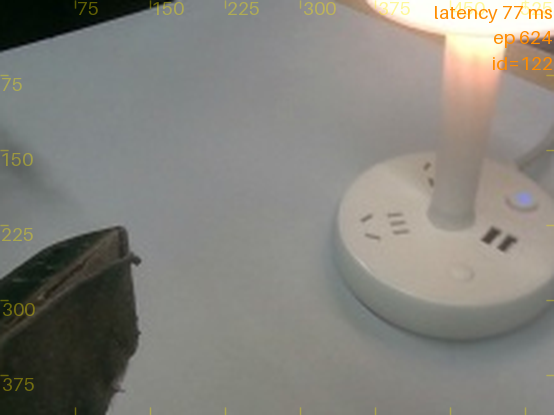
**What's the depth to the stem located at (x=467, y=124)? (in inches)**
It's roughly 8.7 inches from the lens.

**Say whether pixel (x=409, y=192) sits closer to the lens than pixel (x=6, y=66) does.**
Yes

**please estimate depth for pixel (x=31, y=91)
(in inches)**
Looks like 18.0 inches.

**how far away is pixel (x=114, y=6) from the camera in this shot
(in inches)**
About 24.2 inches from the camera.

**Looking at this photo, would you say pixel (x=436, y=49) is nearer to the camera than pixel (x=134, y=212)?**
No

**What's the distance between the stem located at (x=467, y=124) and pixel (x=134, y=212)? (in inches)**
Estimated: 8.0 inches.

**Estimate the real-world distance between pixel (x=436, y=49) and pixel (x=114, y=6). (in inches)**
The distance is about 13.9 inches.

